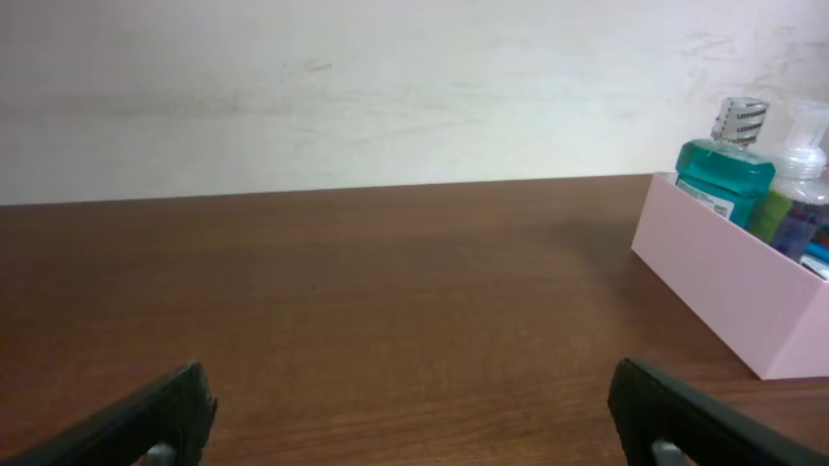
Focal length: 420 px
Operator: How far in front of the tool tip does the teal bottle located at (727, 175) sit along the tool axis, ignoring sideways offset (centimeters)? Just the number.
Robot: 27.0
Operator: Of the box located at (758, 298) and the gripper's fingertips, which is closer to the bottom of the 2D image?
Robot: the gripper's fingertips
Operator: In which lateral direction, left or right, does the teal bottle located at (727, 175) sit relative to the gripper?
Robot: right
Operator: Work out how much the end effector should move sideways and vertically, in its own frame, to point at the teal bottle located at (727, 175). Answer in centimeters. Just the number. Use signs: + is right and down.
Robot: 26.5, 3.9
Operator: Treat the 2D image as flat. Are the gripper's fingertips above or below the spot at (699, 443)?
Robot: above
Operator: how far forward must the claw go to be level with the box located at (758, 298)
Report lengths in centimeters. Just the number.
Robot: 19.0
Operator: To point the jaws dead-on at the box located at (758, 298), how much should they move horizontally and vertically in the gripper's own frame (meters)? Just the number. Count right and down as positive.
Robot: 0.258, 0.109
